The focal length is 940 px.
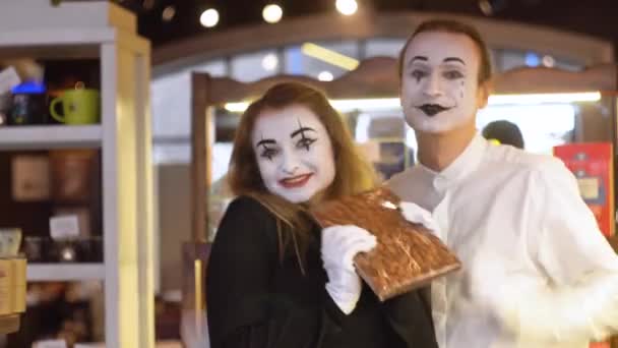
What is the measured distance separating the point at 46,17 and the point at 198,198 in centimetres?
73

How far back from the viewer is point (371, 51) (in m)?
8.16

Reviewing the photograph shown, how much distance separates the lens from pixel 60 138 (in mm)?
2910

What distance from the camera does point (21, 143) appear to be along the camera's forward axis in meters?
3.00

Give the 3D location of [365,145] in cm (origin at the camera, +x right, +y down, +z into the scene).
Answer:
(16, -8, 274)

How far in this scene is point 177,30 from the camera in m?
6.75

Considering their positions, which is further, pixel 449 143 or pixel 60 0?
pixel 60 0

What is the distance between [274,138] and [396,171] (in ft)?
3.92

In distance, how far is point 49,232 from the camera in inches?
120

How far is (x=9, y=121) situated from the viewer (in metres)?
3.00

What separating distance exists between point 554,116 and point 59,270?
158cm

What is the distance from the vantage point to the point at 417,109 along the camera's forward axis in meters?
1.64

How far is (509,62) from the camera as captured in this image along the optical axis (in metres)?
6.91

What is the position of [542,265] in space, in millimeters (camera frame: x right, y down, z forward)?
(397, 155, 1597)

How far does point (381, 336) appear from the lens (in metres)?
1.48

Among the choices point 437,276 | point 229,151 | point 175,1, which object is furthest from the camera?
point 175,1

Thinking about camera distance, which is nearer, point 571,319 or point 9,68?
point 571,319

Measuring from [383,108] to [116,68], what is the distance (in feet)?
2.71

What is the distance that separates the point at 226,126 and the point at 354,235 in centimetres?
145

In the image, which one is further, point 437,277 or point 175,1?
point 175,1

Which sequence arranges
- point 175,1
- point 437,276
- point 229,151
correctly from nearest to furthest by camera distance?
point 437,276
point 229,151
point 175,1

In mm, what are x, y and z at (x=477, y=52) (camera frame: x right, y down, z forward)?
(297, -215, 1658)

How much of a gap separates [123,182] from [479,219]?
5.21ft
